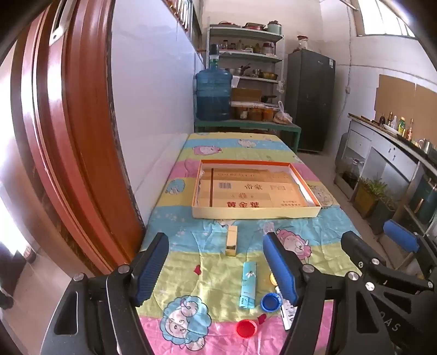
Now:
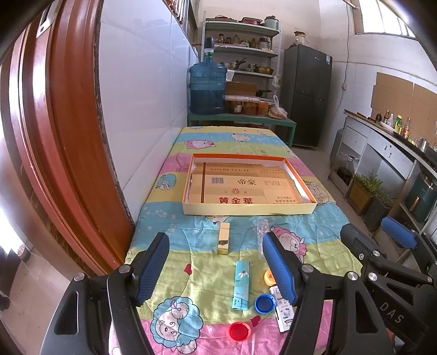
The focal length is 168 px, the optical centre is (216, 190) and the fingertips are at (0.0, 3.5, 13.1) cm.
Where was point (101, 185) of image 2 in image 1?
[114, 188]
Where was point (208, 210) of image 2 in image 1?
[216, 214]
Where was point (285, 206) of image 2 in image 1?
[290, 209]
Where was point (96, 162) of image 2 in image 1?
[110, 167]
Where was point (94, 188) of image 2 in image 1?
[108, 191]
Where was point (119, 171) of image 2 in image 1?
[131, 176]
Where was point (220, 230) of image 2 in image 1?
[228, 232]
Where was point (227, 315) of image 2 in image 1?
[235, 314]
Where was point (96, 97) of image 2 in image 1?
[109, 105]
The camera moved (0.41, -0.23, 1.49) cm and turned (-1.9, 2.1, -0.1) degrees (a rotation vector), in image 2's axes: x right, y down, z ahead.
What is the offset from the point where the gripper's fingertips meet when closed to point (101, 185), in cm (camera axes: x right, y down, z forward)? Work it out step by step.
Same point in image 1: (114, 188)
Lens distortion: too large to triangulate
Depth by eye ≈ 21.1 cm
Right of the camera ≈ -17.4 cm
Down from the camera ≈ -0.9 cm
Offset = (right, down, depth) - fingertips = (-17.4, -0.9, 21.1) - (0.0, 3.5, 13.1) = (-17.4, -4.4, 8.0) cm
Would closing now pinch that exact spot? no
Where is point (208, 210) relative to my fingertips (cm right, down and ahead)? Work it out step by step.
Same point in image 1: (216, 214)
Lens distortion: small
With the camera's turn undone = (216, 214) rotated by (1.9, -2.1, 0.1) degrees = (210, 208)
Disparity in x = 210 - 208 = 2 px, too small to triangulate
Depth by eye ≈ 33.2 cm
Right of the camera = (x - centre x) * depth / focal length = (208 - 216) * 33.2 / 168 = -1.6 cm
Down from the camera = (y - centre y) * depth / focal length = (210 - 190) * 33.2 / 168 = 4.0 cm
Offset = (right, down, depth) - fingertips = (-1.6, 4.0, 33.2) - (0.0, 3.5, 13.1) = (-1.6, 0.5, 20.1) cm
Would closing now pinch that exact spot? no
